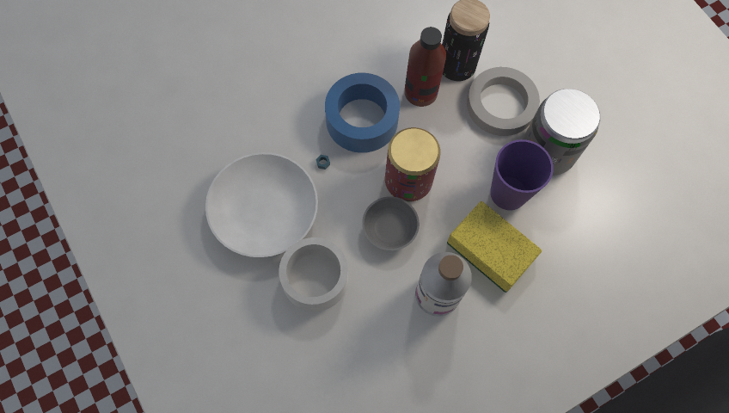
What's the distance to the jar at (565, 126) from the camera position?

Estimated at 95.2 cm.

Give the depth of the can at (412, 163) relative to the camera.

Approximately 94.4 cm.

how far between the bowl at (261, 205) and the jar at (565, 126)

Best guess: 45.7 cm.

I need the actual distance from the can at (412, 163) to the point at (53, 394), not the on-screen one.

Somewhere around 110.8 cm.

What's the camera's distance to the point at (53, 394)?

156.1 cm, roughly.

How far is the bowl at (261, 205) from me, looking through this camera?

Depth: 103.2 cm.

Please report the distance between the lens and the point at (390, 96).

The camera is 105.1 cm from the point at (390, 96).

